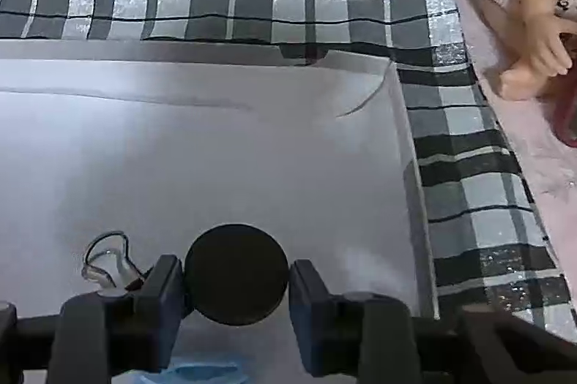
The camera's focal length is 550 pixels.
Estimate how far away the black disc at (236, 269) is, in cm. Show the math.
Real size: about 2.9 cm
Edges: (236, 224), (236, 326)
Apparent size = 326 - 224 = 102 px
Depth = focal length * real size / apparent size = 550 * 2.9 / 102 = 15.6 cm
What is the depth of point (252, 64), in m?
0.23
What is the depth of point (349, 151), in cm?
22.7
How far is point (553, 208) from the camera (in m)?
0.22
